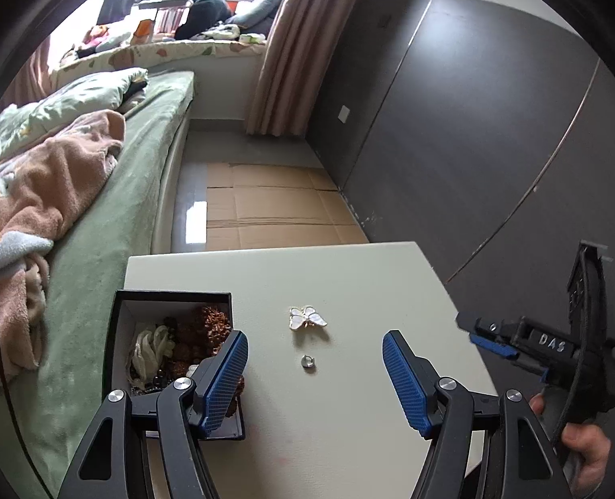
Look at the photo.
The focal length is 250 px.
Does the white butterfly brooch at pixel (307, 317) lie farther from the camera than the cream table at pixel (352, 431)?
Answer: Yes.
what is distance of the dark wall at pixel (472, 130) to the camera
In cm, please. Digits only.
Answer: 56.3
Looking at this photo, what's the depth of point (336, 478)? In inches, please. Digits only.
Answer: 5.8
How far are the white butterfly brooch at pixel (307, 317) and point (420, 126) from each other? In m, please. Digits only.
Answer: 0.832
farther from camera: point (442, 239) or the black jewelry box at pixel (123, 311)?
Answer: point (442, 239)
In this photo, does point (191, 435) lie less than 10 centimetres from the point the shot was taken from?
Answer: Yes.
